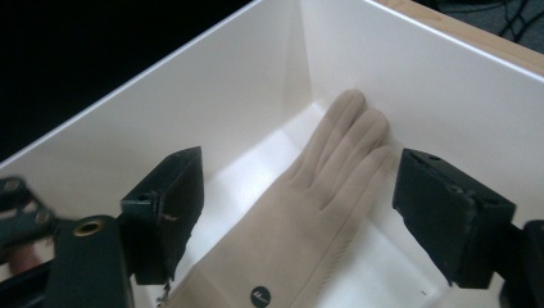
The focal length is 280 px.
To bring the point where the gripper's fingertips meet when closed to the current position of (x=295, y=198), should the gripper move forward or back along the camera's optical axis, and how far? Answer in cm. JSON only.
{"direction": "forward", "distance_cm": 11.0}

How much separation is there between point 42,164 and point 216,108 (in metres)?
0.126

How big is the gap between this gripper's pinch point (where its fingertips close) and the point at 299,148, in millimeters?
178

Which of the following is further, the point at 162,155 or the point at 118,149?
the point at 162,155

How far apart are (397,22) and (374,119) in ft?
0.259

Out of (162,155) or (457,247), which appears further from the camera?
(162,155)

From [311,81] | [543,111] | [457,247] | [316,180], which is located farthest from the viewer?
[311,81]

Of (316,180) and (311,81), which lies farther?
(311,81)

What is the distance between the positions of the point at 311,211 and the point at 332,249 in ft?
0.104

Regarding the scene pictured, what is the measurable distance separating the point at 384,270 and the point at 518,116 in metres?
0.145

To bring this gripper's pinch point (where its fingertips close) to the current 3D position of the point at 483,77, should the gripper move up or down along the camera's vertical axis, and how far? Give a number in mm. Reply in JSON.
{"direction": "up", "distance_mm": 42}

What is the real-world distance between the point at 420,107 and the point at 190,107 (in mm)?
165

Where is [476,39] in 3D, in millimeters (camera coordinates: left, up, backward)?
(-234, 131, -316)

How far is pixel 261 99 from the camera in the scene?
0.263 m

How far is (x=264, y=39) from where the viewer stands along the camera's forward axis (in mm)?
223

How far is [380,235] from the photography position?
9.12 inches

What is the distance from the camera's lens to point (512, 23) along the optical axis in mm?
1131

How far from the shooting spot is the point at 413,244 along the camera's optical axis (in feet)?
0.721

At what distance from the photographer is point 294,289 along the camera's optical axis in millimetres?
202

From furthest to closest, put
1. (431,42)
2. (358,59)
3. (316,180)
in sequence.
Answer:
(316,180)
(358,59)
(431,42)

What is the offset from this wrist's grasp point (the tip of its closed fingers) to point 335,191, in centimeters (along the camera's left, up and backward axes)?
(-4.0, -2.2, -10.0)

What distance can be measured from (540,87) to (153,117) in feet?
0.718

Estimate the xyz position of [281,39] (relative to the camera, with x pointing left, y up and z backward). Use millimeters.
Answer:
(-8, 96, -232)

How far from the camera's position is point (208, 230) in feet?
0.870

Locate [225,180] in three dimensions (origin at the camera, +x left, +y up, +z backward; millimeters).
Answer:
(48, -27, -288)

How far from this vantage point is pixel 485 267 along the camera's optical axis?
6.8 cm

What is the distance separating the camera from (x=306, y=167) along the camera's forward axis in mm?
231
